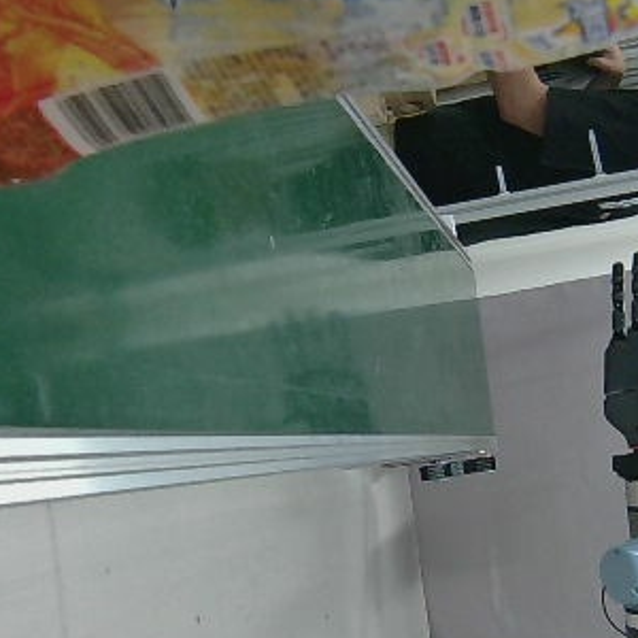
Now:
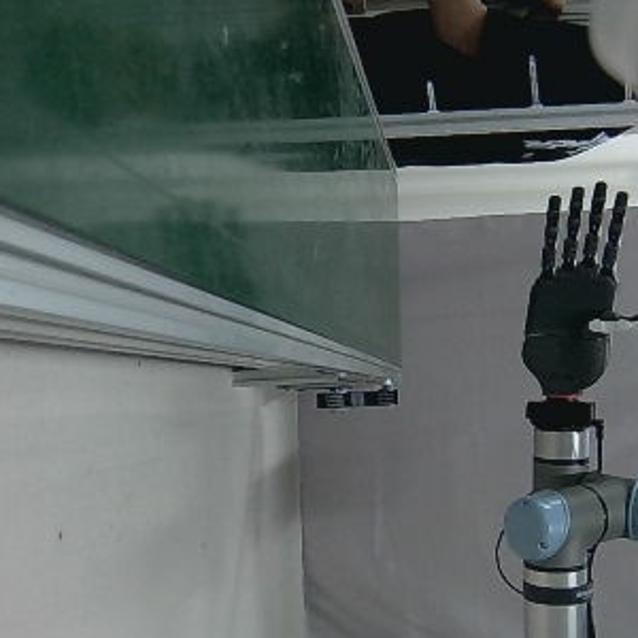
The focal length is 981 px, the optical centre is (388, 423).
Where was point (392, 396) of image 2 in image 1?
[490, 462]
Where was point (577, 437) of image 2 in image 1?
out of view
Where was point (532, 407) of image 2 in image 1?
[618, 460]
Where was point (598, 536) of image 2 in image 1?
out of view
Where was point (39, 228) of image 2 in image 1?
[149, 434]
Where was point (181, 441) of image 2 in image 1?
[297, 525]
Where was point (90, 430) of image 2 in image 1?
[215, 528]
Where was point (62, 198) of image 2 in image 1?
[162, 410]
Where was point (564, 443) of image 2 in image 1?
out of view
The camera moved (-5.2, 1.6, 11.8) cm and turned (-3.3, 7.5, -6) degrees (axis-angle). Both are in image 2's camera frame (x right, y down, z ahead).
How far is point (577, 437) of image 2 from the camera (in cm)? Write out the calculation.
Match in image 1: out of view, so can't triangulate
Depth by eye ≈ 127.0 cm
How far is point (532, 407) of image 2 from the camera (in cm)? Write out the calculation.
Match in image 1: (618, 460)
Lens distortion: small
Corrected for the turn = (618, 460) rotated by (3.3, -7.5, 6) degrees = (484, 420)
Shift in x = 484 - 532 = -48 px
Pixels from centre = 484 - 388 = 96 px
Depth = (focal length · move right - pixels from centre · move ahead) / shift = (981 · (-5.2) - 96 · 11.8) / (-48) = (-5101.2 - 1132.8) / (-48) = -6234 / (-48) = 129.9 cm
